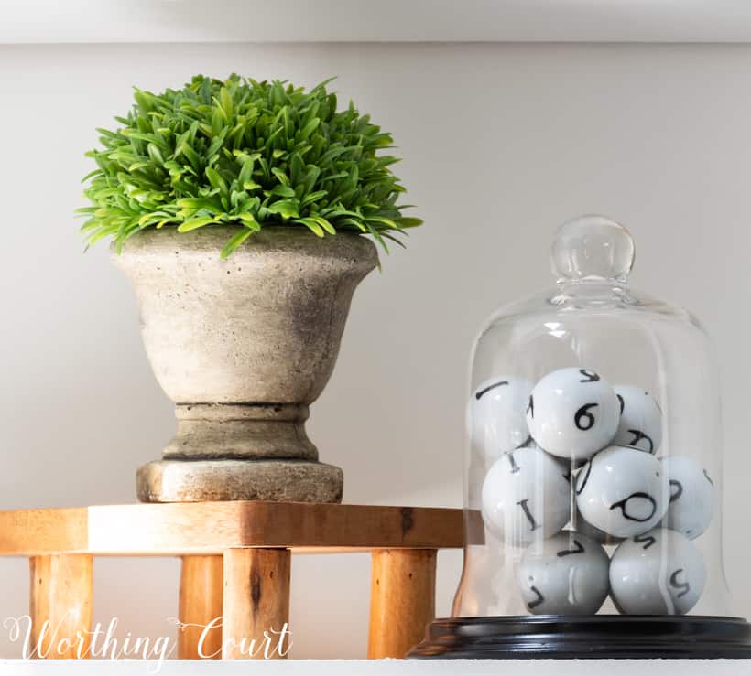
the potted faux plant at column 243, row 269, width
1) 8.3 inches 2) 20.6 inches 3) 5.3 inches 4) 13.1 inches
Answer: 3
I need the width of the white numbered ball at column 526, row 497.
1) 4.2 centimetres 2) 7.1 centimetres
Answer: 1
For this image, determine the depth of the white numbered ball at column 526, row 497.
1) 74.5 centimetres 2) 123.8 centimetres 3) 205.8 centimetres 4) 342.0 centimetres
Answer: 1
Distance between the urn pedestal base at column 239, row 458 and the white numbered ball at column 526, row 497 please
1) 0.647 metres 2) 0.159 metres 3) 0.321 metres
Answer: 2
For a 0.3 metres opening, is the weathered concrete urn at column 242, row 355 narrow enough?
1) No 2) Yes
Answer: 2
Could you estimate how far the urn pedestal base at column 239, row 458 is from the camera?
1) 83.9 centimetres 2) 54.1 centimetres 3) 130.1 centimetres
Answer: 1
